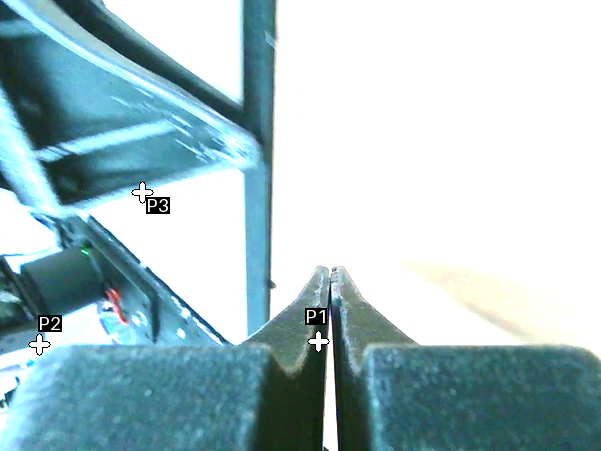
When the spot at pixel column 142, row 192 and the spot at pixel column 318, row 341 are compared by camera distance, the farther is the spot at pixel column 142, row 192.
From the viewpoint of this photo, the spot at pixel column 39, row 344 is 381 mm away.
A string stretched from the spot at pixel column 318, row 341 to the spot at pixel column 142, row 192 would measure 117 mm.
